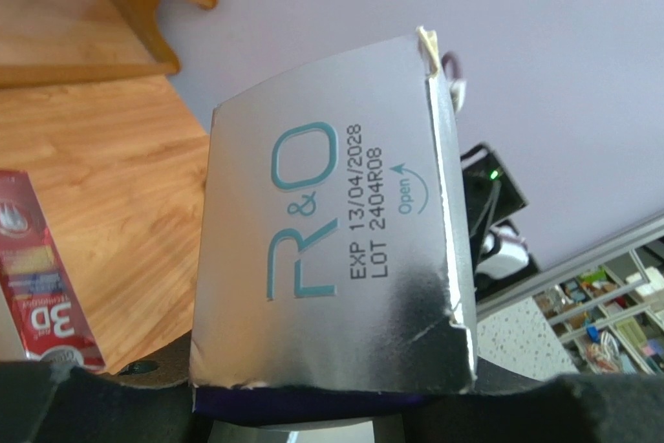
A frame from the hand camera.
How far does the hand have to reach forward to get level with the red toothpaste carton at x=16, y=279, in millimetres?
98

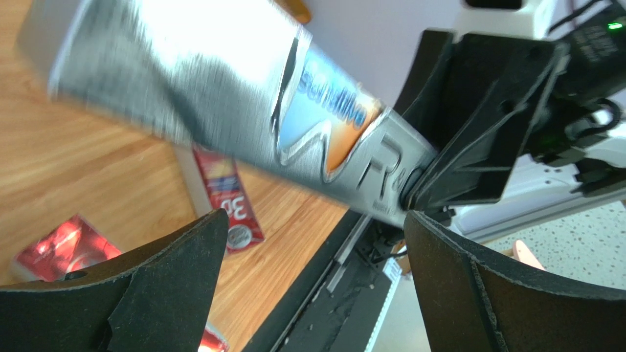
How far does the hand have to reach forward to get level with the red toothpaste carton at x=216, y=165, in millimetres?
187

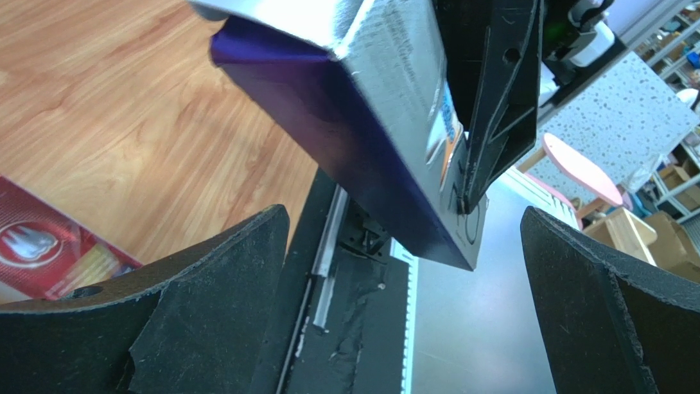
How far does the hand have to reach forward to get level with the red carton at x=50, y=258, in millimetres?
44

